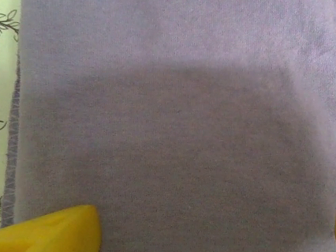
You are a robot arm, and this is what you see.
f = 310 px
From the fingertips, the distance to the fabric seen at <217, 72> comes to 0.048 m.
